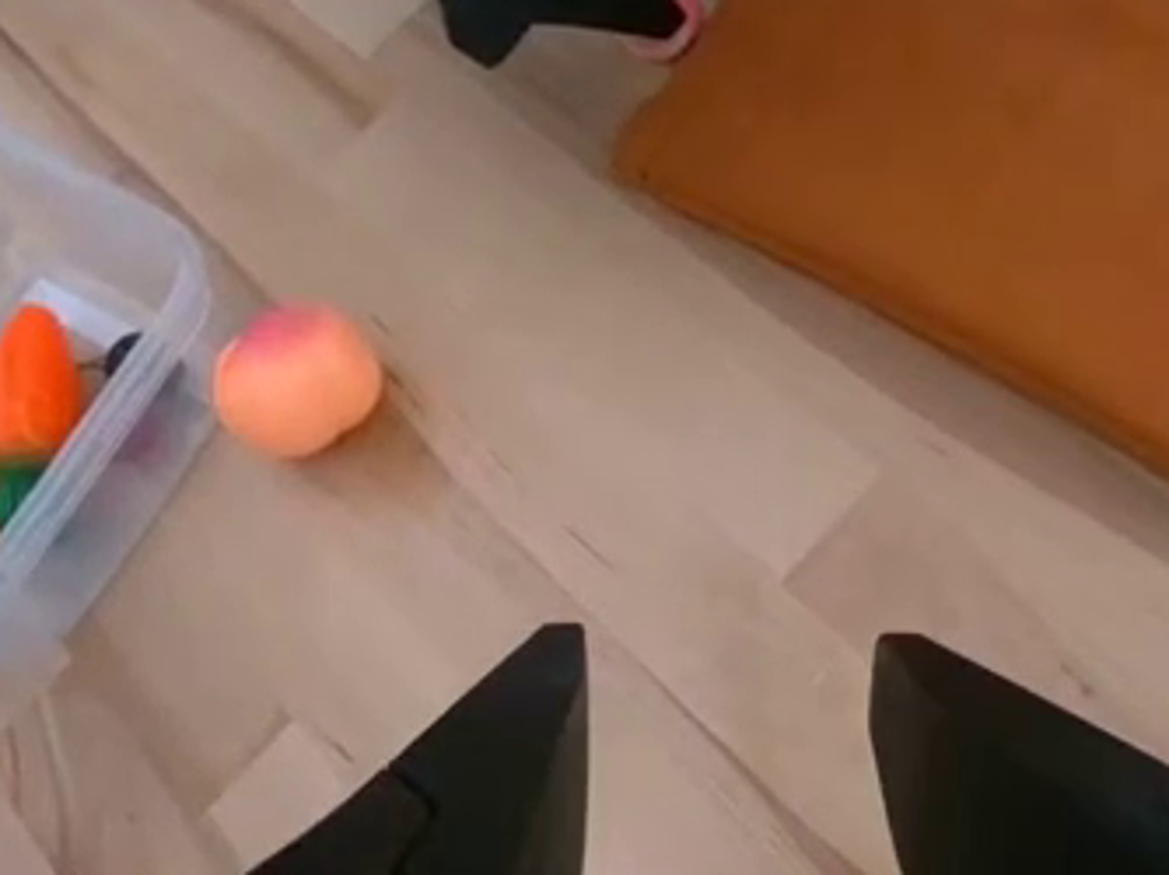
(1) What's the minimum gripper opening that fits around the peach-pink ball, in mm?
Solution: 50mm
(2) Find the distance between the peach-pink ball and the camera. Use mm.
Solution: 362mm
